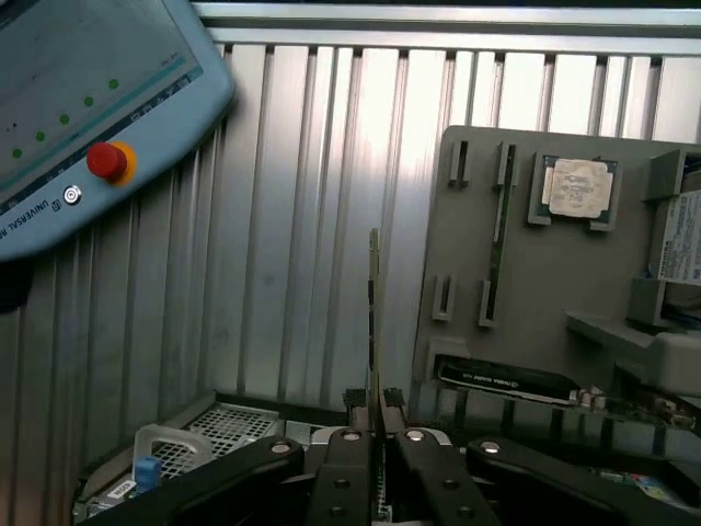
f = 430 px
Query: what's the real distance the spot at pixel (636, 22) to the spot at pixel (318, 26)
In inches, please. Reply in plain English.
Result: Just about 10.2 inches.
Query: What distance is the spot at pixel (262, 319) from the camera at? In inches, please. Reply in plain English.
Result: It's about 15.5 inches away.
Query: Between the spot at pixel (543, 133) and the spot at pixel (398, 107), how far is it? In inches, please. Reply in plain English.
Result: I get 4.8 inches.
Query: What's the camera depth reading for the spot at pixel (96, 70)? In inches, please. Reply in plain English.
Result: It's about 14.8 inches away.
Query: From this vantage point, how far off is the spot at pixel (636, 22)? In inches, please. Reply in plain English.
Result: It's 13.3 inches away.
Query: Find the distance between the spot at pixel (69, 432) and the camera. In inches, please. Reply in plain English.
Result: 16.7 inches.
Query: What depth would a depth sensor at the camera report for the spot at pixel (398, 107)? In inches, please. Reply in plain English.
Result: Looks like 14.6 inches.
